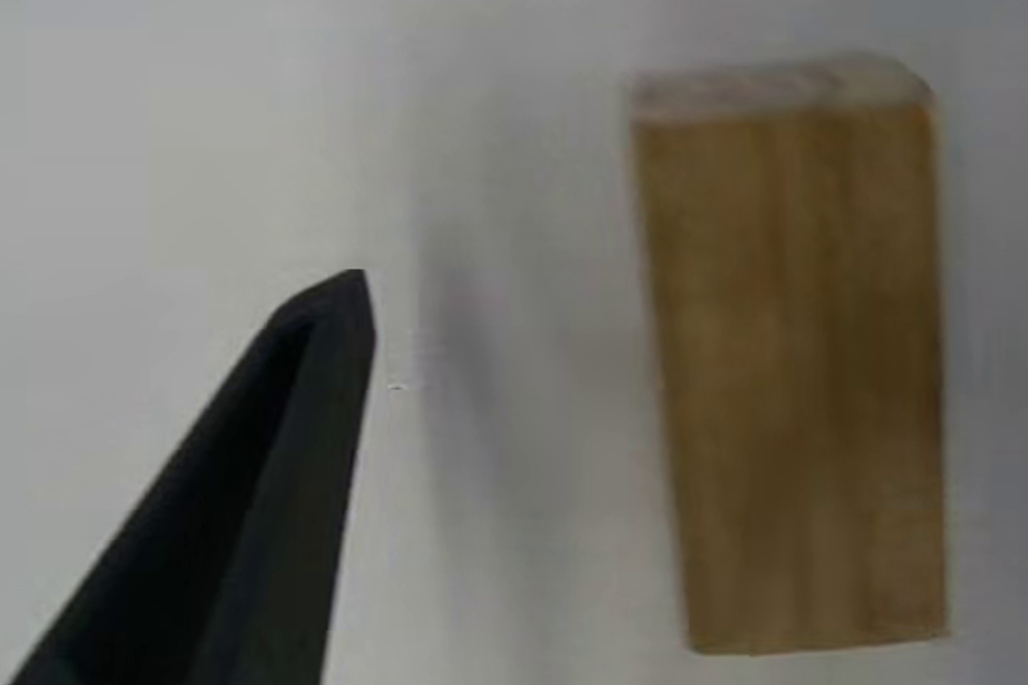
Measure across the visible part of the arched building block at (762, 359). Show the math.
Actual size ≈ 2.6 cm
Edge pixels: (658, 370), (945, 342)
Apparent size = √((945 − 658)² + (370 − 342)²) = 288 px
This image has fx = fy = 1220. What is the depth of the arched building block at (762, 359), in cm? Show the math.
Distance = focal length × actual size / apparent size = 1220 × 2.6 / 288 = 11.0 cm
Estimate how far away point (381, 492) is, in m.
0.156
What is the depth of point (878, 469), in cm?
11.3
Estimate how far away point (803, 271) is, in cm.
10.8
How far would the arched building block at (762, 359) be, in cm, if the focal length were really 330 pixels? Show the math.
Distance = focal length × actual size / apparent size = 330 × 2.6 / 288 = 3.0 cm
